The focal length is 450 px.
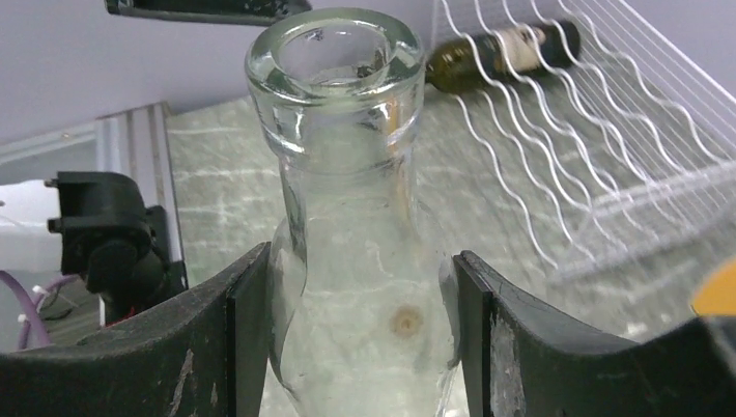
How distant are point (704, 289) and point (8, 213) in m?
0.54

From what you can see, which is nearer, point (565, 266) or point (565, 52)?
point (565, 266)

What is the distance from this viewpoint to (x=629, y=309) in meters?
0.46

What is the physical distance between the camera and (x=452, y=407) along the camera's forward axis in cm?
41.1

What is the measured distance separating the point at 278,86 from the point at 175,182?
54.2cm

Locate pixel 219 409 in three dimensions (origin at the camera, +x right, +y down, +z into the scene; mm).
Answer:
(-29, 39, 90)

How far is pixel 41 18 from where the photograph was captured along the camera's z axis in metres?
0.53

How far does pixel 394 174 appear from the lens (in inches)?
4.27

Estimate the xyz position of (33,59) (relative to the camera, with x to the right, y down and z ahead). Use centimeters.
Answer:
(-41.1, -18.3, 56.5)

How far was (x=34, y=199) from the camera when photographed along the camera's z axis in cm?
36.6

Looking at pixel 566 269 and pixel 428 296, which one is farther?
pixel 566 269

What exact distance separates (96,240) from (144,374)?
36.7 cm

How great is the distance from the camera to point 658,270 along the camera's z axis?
480mm

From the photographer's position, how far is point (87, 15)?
1.796ft

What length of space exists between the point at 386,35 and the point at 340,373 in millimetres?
89

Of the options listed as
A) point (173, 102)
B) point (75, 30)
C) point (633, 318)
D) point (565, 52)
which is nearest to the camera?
point (633, 318)

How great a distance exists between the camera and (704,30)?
1.874ft

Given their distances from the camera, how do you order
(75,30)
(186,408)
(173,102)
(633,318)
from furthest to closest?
(173,102) → (75,30) → (633,318) → (186,408)

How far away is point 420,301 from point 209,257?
1.444ft

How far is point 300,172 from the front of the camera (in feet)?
0.34

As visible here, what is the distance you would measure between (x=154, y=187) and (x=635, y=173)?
24.07 inches

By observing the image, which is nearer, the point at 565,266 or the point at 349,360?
the point at 349,360

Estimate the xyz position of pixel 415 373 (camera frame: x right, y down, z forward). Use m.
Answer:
(0.013, 0.047, 0.127)
